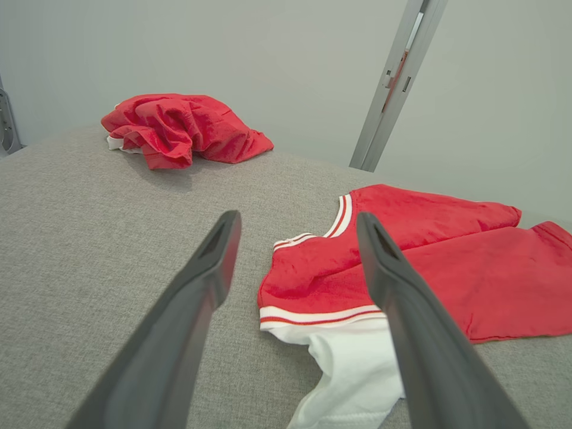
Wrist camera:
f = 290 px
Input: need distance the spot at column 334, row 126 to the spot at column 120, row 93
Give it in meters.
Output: 0.564 meters
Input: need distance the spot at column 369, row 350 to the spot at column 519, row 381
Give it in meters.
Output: 0.148 meters
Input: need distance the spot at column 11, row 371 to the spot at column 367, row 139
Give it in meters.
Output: 0.763 meters
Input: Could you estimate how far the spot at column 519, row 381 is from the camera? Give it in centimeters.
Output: 22.0 centimeters
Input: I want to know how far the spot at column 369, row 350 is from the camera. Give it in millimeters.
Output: 174 millimeters
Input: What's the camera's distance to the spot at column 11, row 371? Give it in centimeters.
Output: 16.4 centimeters
